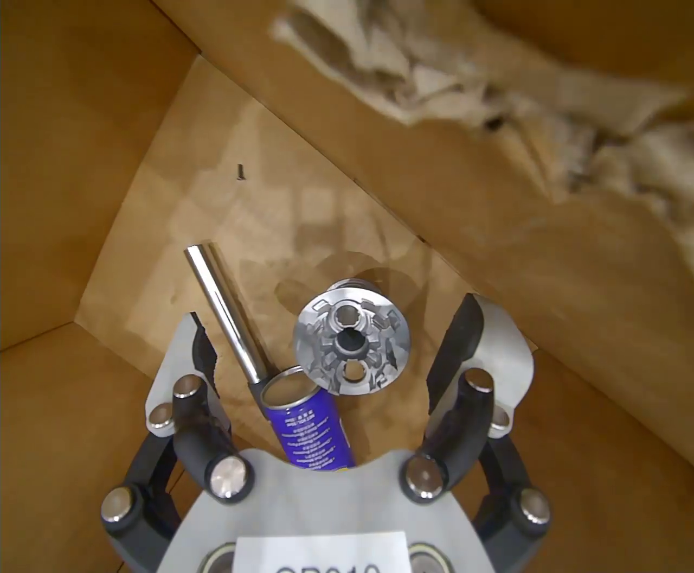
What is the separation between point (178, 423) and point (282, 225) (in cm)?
12.6

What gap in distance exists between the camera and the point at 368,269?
0.18 meters

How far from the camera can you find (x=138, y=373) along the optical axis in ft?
0.72

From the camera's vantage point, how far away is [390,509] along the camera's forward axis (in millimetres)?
55

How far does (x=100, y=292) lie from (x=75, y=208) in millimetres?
73

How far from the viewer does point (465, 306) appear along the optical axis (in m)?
0.10

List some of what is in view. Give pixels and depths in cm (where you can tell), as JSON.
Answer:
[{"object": "small dark screw", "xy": [239, 173], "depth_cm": 16.3}, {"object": "blue can", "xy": [308, 422], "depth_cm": 16.4}, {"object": "round silver metal disc", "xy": [351, 348]}, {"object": "box", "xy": [64, 161], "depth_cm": 12.2}, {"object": "polished metal rod", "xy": [225, 310], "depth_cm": 17.9}]

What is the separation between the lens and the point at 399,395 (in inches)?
8.06

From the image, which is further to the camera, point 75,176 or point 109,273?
point 109,273

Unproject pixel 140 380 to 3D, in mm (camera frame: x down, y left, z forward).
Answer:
(74, 163, 217)

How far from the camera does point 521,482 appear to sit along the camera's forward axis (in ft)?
0.24

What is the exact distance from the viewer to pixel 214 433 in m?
0.07

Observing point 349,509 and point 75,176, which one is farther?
point 75,176

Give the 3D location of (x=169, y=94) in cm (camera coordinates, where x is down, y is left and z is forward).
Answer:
(-11.9, 10.0, 14.9)

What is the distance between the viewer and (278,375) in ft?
0.64

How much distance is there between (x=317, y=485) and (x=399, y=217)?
14.2 cm

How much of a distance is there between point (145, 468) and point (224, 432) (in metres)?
0.02

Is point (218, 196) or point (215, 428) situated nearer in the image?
point (215, 428)
